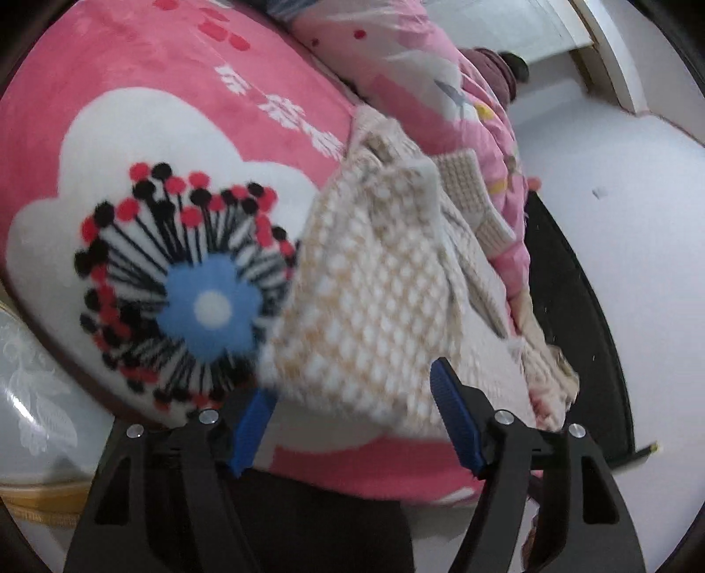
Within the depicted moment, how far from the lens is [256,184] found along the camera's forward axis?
0.433 feet

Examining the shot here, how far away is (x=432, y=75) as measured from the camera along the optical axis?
362 mm

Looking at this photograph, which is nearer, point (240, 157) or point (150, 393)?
point (150, 393)

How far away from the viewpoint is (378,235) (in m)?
0.163

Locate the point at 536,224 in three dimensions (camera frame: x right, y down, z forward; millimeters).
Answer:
(1077, -413, 1293)

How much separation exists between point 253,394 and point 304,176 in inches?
5.56

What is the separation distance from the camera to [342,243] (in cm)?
13.7

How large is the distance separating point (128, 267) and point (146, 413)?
80 mm

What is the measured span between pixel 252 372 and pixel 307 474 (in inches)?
4.01

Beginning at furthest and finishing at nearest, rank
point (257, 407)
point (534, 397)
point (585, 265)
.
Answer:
point (585, 265) > point (534, 397) > point (257, 407)

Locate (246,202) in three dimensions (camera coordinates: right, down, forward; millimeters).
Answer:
(-53, -46, 123)

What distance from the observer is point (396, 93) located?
40.2 cm

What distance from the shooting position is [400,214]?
17.6 cm

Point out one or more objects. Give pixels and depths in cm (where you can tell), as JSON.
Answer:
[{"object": "pink fleece blanket", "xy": [185, 88]}, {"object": "ribbed cuff", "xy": [466, 185], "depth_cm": 37.4}, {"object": "pink patterned quilt", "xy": [440, 79], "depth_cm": 36.9}]

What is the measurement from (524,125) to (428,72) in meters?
2.631

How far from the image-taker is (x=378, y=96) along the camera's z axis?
42.4 centimetres

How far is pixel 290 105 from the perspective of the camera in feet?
0.666

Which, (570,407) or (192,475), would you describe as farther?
(570,407)
